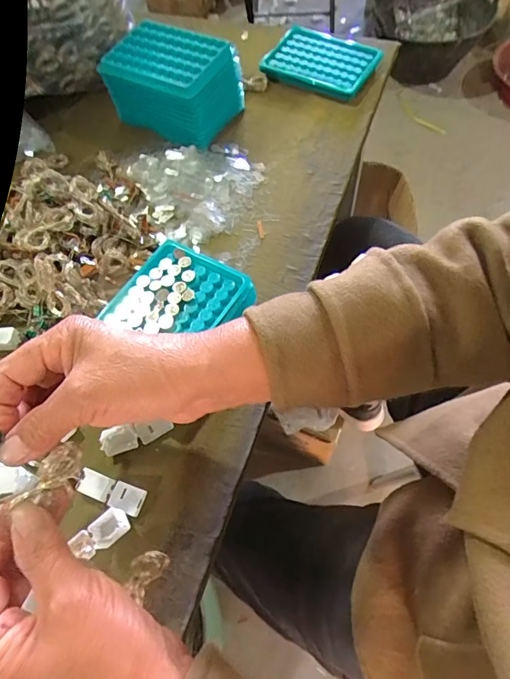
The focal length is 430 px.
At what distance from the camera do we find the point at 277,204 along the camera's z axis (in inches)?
17.93

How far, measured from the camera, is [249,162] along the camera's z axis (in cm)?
48.1

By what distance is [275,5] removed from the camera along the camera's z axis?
1.987 meters

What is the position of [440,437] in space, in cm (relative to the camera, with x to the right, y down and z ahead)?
(16.0, 8.4, 37.4)

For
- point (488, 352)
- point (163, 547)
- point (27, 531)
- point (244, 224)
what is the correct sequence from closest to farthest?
point (27, 531)
point (488, 352)
point (163, 547)
point (244, 224)

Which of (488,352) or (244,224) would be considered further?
(244,224)

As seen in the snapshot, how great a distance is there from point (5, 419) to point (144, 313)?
146 millimetres

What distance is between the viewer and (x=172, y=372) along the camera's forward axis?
229 millimetres

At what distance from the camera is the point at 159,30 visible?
470 millimetres

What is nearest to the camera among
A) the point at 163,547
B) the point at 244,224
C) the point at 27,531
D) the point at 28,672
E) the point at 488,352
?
the point at 28,672

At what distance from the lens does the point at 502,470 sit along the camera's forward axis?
9.47 inches

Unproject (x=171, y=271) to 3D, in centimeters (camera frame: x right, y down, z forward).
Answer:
(-7.3, -6.0, 38.1)

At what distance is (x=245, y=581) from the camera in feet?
1.586

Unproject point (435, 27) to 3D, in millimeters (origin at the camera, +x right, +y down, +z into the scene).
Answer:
(723, -1247, 1730)

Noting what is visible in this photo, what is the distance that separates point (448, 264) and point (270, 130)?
0.330 meters

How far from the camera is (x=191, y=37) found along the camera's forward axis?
0.460m

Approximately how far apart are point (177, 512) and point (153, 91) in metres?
0.408

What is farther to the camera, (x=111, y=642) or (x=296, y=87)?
(x=296, y=87)

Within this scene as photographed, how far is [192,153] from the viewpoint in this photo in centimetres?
47.9

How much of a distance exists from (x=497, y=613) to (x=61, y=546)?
0.690ft

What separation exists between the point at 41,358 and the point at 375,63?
0.537 m

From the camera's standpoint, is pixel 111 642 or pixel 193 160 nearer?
pixel 111 642

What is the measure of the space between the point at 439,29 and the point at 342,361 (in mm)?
2047
